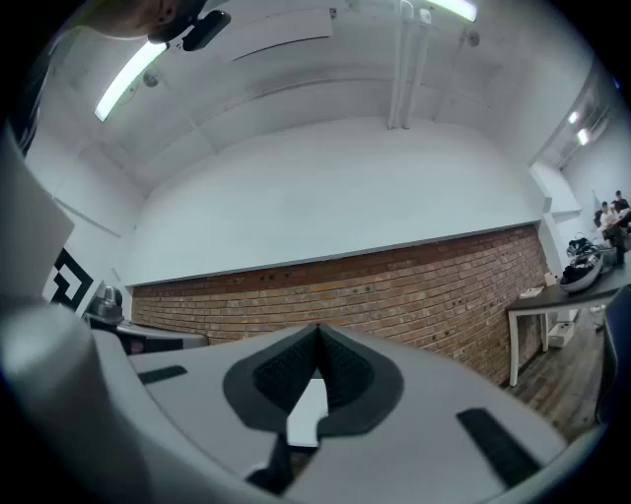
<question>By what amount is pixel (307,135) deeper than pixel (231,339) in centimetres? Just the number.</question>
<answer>52.9</answer>
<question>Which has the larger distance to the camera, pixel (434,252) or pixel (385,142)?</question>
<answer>pixel (385,142)</answer>
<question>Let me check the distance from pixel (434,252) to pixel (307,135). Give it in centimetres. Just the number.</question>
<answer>173.9</answer>
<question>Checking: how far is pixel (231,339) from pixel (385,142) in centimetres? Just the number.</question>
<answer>225.6</answer>
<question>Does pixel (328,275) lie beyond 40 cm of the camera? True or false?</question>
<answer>true</answer>
